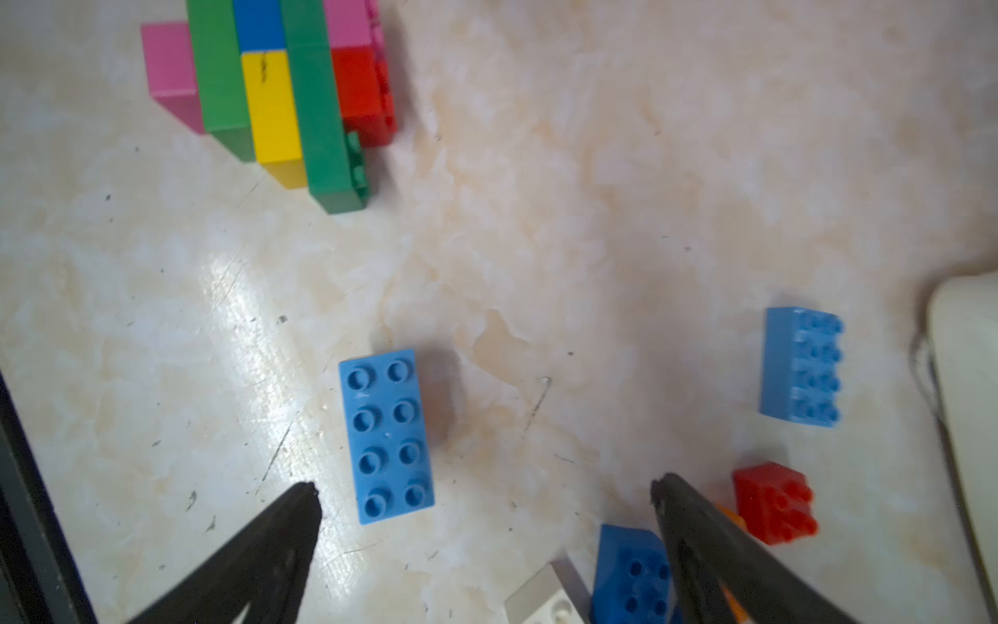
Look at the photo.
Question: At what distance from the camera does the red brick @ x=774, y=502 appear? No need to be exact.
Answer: Its depth is about 196 mm.

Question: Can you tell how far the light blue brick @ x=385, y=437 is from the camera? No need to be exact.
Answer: It's roughly 148 mm from the lens.

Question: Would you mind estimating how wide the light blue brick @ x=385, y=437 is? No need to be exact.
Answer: Probably around 31 mm.

